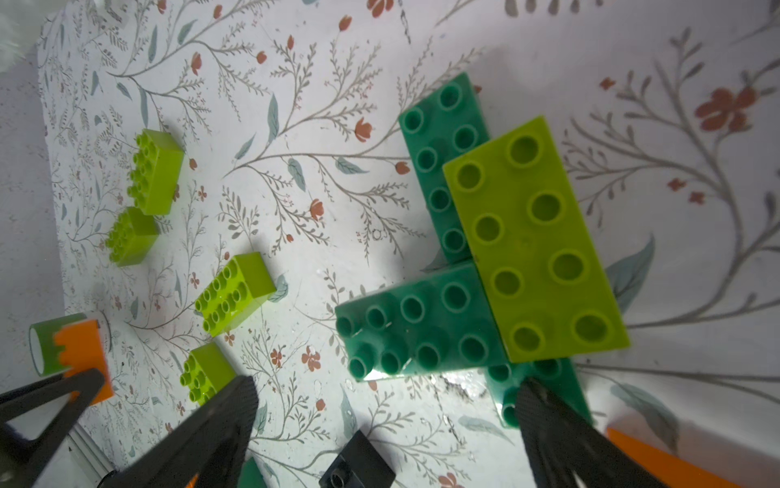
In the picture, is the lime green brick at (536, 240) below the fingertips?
no
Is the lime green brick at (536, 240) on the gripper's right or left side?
right
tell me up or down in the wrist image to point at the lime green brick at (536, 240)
up
